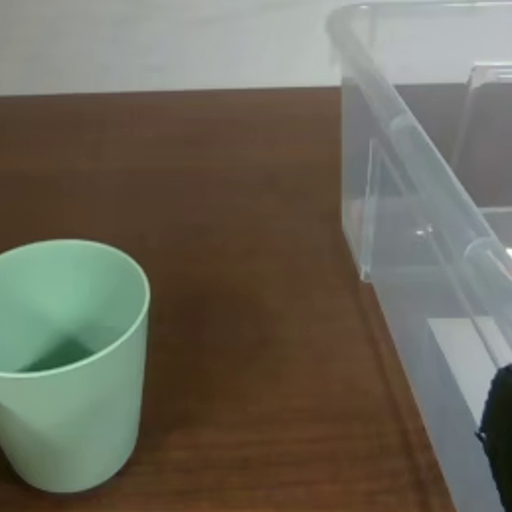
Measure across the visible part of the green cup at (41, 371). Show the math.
Physical span ≈ 10.0 cm
Edge pixels: (33, 486), (51, 241)
Span in the image = √((51 − 33)² + (486 − 241)²) = 246 px
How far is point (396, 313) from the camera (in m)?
0.324
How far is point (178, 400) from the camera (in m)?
0.308
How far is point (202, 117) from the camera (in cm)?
57.7
